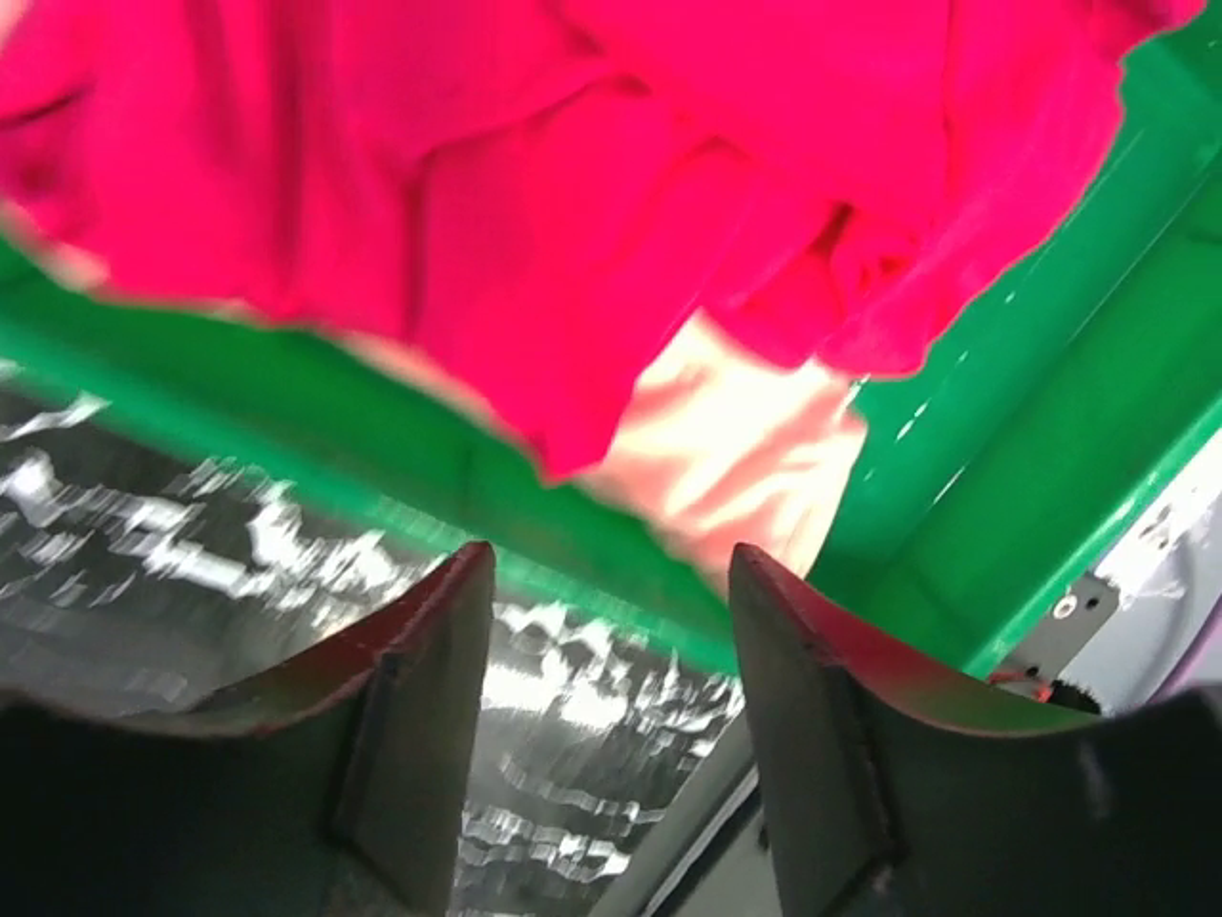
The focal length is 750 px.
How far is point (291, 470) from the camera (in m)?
0.19
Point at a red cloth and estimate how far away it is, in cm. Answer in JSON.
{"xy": [503, 186], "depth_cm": 16.8}
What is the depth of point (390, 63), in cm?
15.2
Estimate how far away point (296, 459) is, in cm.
19.2
